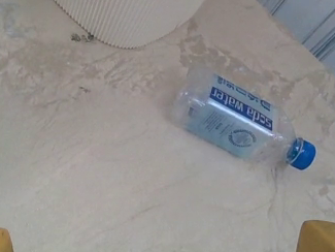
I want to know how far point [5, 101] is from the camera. The camera is 0.377 meters from point [5, 101].
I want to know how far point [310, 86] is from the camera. The camera is 0.584 meters from point [310, 86].
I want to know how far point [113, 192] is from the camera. The camera is 0.377 meters from point [113, 192].
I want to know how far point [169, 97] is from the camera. The camera is 0.465 meters from point [169, 97].
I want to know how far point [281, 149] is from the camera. The camera is 0.442 meters from point [281, 149].
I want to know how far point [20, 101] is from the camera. The camera is 0.383 meters from point [20, 101].
